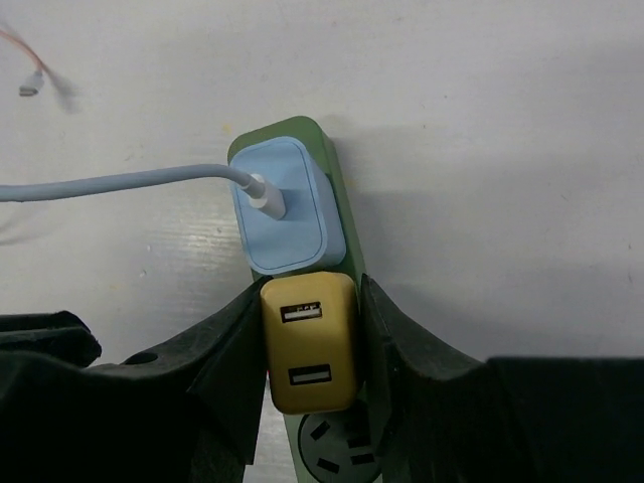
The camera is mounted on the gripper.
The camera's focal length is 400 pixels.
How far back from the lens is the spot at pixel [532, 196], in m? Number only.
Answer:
0.173
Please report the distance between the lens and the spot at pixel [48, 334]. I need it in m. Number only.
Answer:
0.119
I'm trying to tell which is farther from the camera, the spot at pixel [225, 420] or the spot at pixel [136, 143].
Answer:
spot at pixel [136, 143]
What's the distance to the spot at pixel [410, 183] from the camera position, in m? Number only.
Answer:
0.185
